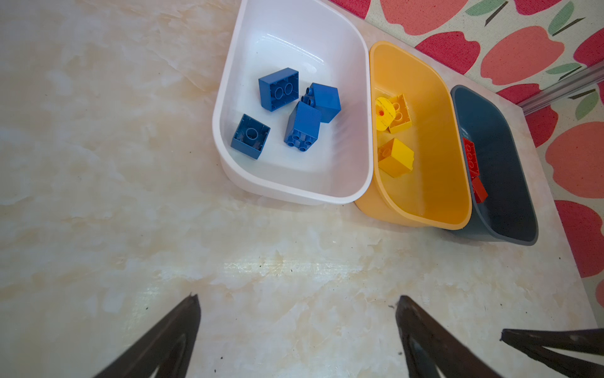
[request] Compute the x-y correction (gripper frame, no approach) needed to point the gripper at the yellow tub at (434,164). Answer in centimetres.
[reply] Right 22 centimetres, down 3 centimetres
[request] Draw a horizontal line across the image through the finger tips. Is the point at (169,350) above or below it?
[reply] Below
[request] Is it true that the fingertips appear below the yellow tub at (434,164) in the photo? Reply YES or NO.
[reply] YES
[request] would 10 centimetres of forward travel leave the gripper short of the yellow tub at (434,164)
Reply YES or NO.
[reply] YES
